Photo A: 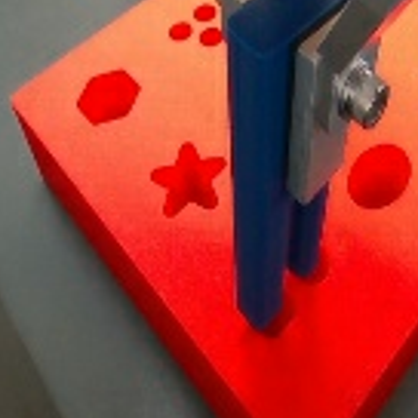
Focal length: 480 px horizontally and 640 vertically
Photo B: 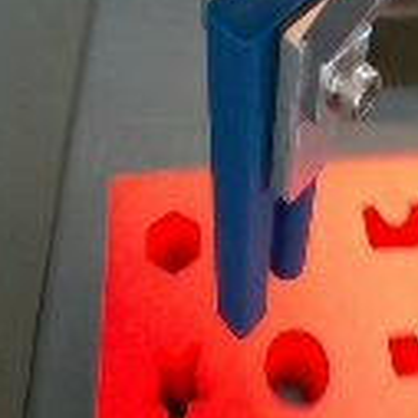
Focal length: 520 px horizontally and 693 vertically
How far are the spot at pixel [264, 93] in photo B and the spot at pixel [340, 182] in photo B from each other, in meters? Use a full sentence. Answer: The distance separating the spot at pixel [264, 93] in photo B and the spot at pixel [340, 182] in photo B is roughly 0.234 meters.
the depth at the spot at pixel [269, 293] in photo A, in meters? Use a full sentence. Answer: The spot at pixel [269, 293] in photo A is at a depth of 0.169 meters.
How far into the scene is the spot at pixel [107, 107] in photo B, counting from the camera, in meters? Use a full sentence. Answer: Along the camera's viewing axis, the spot at pixel [107, 107] in photo B is 0.452 meters out.
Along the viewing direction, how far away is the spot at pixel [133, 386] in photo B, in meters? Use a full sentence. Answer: The spot at pixel [133, 386] in photo B lies at roughly 0.277 meters from the camera.
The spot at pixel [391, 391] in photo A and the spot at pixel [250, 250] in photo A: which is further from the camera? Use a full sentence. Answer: For the spot at pixel [391, 391] in photo A versus the spot at pixel [250, 250] in photo A, the deeper object is the spot at pixel [391, 391] in photo A.
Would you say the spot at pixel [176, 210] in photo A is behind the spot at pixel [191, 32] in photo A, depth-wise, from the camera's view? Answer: no
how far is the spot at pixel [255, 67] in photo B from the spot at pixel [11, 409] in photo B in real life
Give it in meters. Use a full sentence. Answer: Taking depth into account, the spot at pixel [11, 409] in photo B and the spot at pixel [255, 67] in photo B are 0.264 meters apart.
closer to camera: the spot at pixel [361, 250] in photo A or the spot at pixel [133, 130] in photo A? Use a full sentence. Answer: Comparing the spot at pixel [361, 250] in photo A and the spot at pixel [133, 130] in photo A, the smaller distance from the camera belongs to the spot at pixel [361, 250] in photo A.
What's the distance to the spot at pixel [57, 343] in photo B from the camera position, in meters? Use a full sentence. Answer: Along the camera's viewing axis, the spot at pixel [57, 343] in photo B is 0.346 meters out.
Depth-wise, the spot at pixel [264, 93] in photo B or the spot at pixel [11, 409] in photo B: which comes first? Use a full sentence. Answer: Of the spot at pixel [264, 93] in photo B and the spot at pixel [11, 409] in photo B, the shallower in depth is the spot at pixel [264, 93] in photo B.
